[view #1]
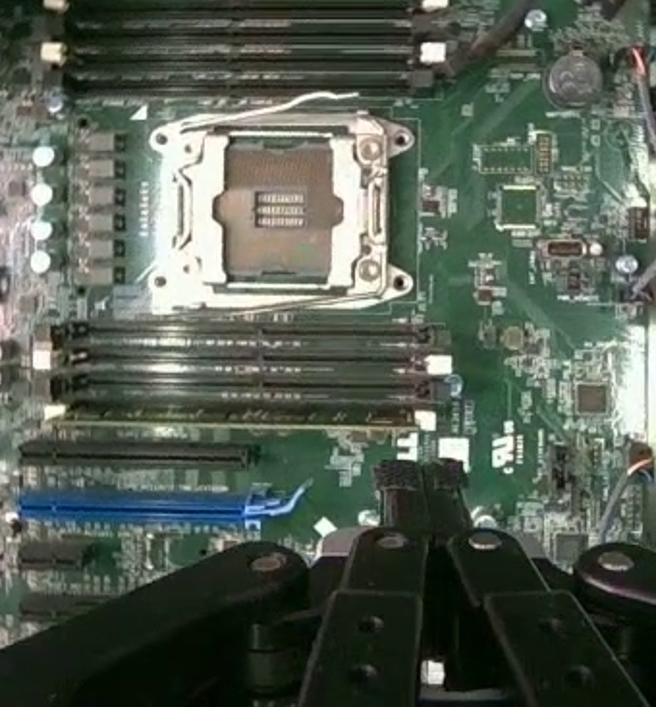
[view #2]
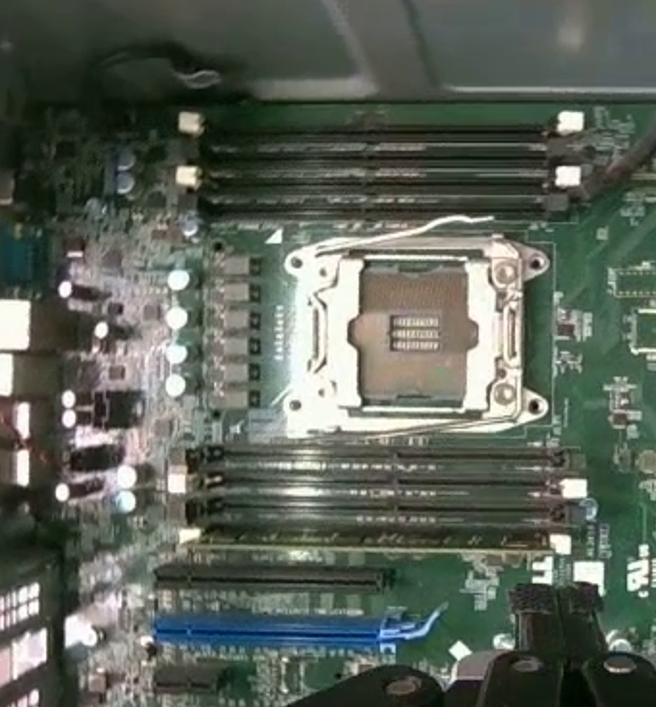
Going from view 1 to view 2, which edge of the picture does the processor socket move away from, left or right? left
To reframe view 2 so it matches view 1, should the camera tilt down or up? down
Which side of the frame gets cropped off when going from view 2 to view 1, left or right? left
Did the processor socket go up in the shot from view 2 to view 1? yes
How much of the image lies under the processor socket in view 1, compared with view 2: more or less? more
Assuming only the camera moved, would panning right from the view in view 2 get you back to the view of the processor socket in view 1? yes
